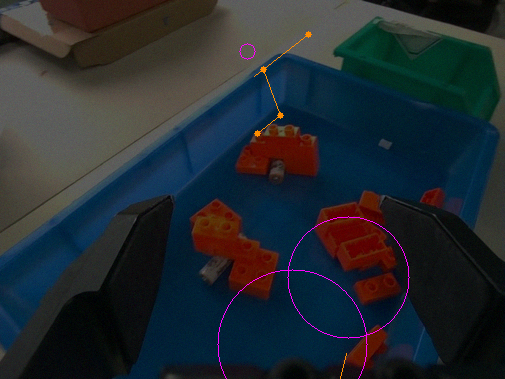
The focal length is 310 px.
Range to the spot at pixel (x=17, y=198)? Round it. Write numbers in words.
Twenty-seven centimetres
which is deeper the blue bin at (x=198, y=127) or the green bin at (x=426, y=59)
The green bin
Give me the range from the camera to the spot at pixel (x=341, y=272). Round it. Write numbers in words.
Twenty-three centimetres
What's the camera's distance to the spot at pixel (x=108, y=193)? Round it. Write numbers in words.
Twenty-one centimetres
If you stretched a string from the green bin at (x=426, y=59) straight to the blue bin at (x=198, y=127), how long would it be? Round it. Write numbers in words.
Thirty centimetres
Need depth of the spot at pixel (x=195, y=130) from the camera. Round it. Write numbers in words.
Twenty-six centimetres
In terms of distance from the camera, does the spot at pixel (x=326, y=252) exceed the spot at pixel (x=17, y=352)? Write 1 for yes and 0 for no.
1
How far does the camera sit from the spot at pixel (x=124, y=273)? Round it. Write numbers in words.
Six centimetres
